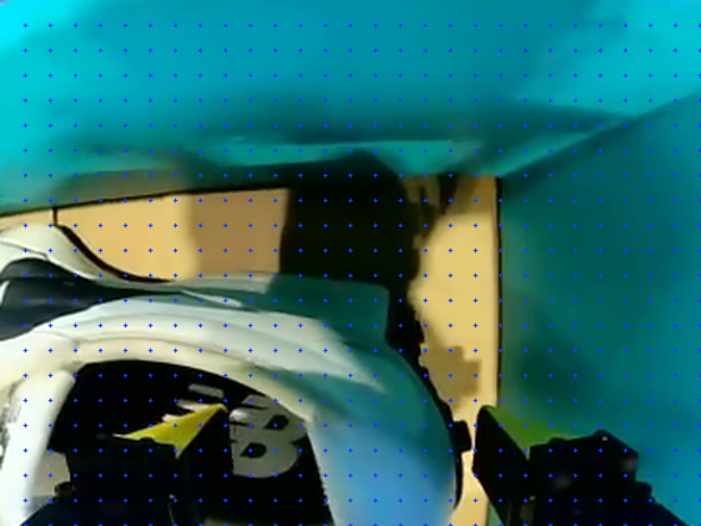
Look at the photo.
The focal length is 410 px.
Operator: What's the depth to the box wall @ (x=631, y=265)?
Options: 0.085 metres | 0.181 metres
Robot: 0.085 metres
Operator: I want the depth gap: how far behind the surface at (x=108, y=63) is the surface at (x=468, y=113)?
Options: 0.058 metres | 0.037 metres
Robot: 0.037 metres
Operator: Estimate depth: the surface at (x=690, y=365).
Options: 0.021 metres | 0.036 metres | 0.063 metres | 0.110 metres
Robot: 0.063 metres
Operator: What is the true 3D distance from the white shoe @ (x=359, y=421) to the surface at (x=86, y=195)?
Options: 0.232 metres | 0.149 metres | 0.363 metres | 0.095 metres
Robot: 0.149 metres
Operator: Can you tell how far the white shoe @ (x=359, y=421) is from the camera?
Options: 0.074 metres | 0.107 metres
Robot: 0.074 metres
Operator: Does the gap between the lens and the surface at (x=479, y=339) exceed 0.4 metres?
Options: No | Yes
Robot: No
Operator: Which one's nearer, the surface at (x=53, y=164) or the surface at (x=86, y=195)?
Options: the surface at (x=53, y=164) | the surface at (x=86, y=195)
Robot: the surface at (x=53, y=164)
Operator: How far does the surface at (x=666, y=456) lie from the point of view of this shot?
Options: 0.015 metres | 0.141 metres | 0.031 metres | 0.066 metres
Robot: 0.066 metres
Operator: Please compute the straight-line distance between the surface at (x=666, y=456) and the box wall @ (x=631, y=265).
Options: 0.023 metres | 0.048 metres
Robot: 0.048 metres
